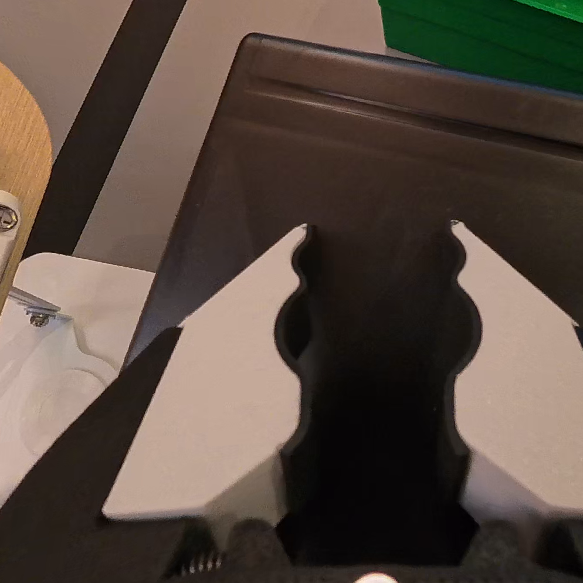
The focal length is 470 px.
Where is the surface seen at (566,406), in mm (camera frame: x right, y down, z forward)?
(45, 19, 69)

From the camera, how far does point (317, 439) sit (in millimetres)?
144

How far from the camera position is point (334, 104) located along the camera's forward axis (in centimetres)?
16.3

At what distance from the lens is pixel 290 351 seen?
10.5cm

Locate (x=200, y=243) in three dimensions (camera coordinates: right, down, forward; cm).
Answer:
(-2.7, -1.6, 16.5)

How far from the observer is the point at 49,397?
386 mm

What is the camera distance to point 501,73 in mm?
359

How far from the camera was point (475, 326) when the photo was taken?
0.292 feet

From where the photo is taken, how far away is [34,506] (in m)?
0.071

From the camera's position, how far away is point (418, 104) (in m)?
0.157

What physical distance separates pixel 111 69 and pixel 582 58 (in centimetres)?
39.0

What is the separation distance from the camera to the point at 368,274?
14.9 centimetres

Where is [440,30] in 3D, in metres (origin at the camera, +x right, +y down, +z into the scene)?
(0.120, -0.204, 0.346)
